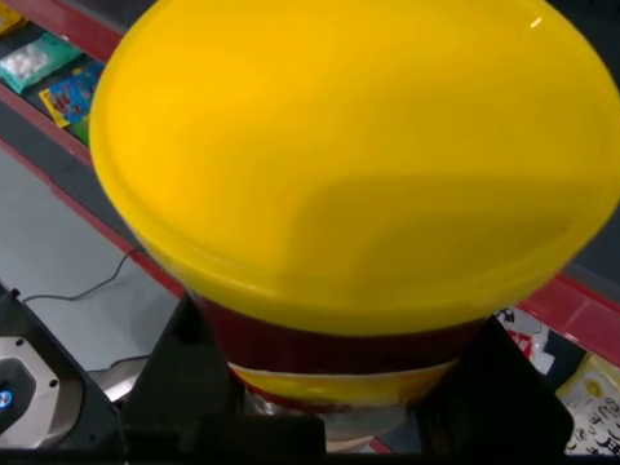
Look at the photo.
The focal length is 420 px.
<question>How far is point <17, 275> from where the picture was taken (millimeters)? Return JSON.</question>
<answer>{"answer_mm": 1258}</answer>
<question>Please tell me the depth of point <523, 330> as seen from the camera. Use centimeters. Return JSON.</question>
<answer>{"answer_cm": 64.9}</answer>
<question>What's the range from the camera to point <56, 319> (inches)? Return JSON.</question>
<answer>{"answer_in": 47.4}</answer>
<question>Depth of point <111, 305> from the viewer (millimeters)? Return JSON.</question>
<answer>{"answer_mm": 1220}</answer>
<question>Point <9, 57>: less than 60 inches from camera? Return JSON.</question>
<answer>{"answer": true}</answer>
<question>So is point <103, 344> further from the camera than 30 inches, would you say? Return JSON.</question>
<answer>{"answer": true}</answer>
